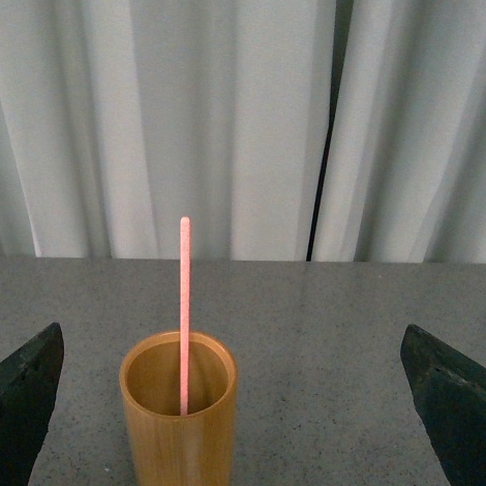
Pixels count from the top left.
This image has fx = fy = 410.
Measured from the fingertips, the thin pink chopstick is 20.3 centimeters away.
